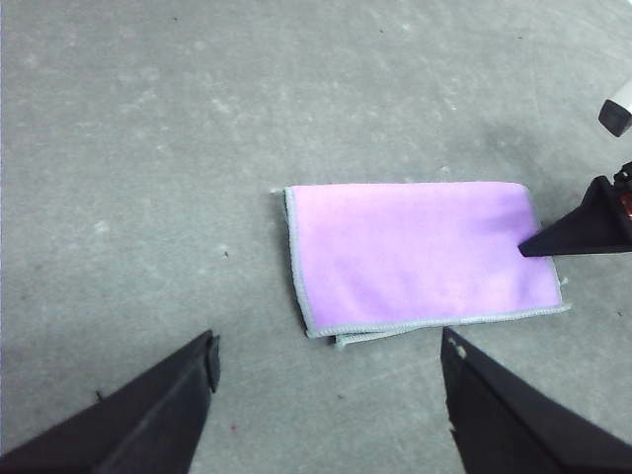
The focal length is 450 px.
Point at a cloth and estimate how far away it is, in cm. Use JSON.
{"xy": [393, 259], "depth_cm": 34.4}
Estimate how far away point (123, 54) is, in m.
0.38
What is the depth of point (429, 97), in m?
0.48
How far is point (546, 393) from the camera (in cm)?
34.4
